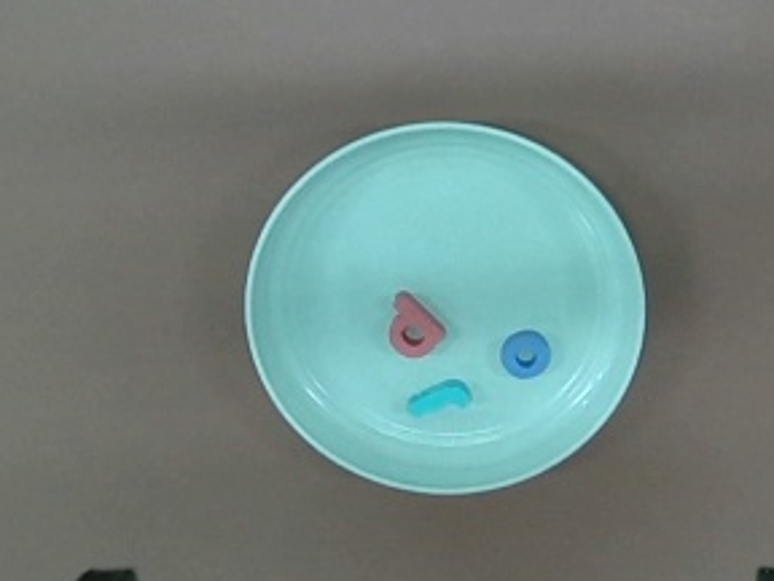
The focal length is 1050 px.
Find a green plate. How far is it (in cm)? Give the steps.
Pixel: (463, 219)
Opposite edges: (248, 309), (643, 309)
Apparent size = 643 - 248 = 395 px
Real size ≈ 19.7 cm
Depth = focal length * real size / apparent size = 1050 * 19.7 / 395 = 52.4 cm
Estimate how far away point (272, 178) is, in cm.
52.4
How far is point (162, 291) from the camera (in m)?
0.539
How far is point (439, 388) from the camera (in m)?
0.547
